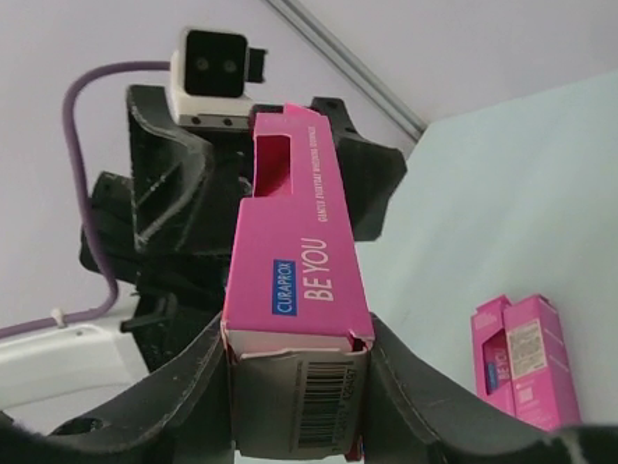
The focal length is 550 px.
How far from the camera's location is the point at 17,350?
0.406m

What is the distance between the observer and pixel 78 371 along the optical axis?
1.352ft

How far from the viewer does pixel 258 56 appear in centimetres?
38.1

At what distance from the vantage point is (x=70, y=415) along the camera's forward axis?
0.810m

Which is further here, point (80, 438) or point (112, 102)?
point (112, 102)

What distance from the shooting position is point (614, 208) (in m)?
0.546

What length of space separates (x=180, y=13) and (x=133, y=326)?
647 mm

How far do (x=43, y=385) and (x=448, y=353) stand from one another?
41.1cm

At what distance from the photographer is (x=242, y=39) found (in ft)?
1.193

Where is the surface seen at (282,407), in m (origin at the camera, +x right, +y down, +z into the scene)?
(-0.006, 0.038, 0.117)

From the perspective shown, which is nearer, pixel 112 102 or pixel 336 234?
pixel 336 234

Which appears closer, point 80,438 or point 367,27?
point 80,438

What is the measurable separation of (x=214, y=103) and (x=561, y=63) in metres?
0.558

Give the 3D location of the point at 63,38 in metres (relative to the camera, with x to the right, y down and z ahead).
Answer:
(-0.364, -0.287, 0.813)

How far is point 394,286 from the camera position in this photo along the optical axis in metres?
0.785

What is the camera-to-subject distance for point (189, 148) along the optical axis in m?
0.252

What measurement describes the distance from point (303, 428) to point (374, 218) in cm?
19.4

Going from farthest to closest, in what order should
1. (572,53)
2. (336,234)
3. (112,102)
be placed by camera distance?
(112,102), (572,53), (336,234)

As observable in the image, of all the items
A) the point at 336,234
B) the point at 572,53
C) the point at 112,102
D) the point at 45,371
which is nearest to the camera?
the point at 336,234

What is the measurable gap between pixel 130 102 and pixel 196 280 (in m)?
0.147

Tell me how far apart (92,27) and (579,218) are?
725mm

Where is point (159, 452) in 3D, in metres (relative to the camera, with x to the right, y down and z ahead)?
(-0.017, 0.025, 0.060)

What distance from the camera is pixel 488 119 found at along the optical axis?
0.862 meters
